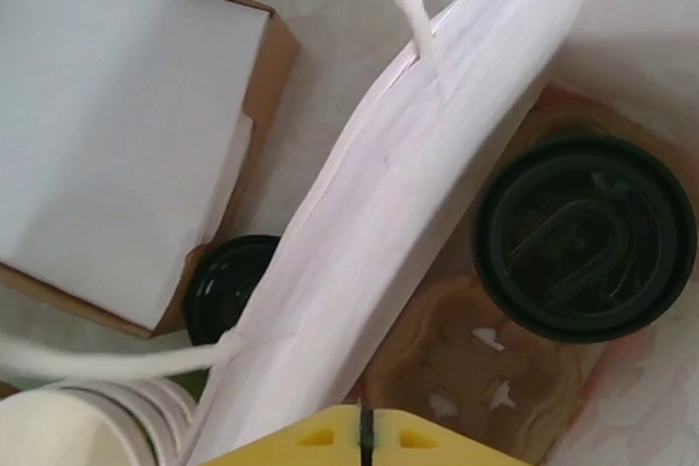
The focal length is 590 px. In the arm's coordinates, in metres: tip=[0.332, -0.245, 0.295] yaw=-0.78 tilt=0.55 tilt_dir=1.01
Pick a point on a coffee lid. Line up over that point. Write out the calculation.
Coffee lid: at (585, 236)
Where the gripper would land: (427, 317)
Gap right in the picture ≈ 0.069 m
Gap up in the picture ≈ 0.041 m
Picture right, in the arm's axes = (cos(yaw), sin(yaw)) = (cos(-0.78), sin(-0.78)) = (0.711, -0.703)
Picture up, in the arm's axes = (-sin(yaw), cos(yaw)) = (0.703, 0.711)
Move = gap right × picture right + gap up × picture up = 0.069 × (0.711, -0.703) + 0.041 × (0.703, 0.711) = (0.078, -0.019) m
New position = tip + move = (0.332, -0.245) + (0.078, -0.019) = (0.410, -0.264) m
Distance to move = √(0.078² + (-0.019)²) = 0.080 m
Lined up already (within 0.02 m)? 0.080 ≥ 0.02, so no
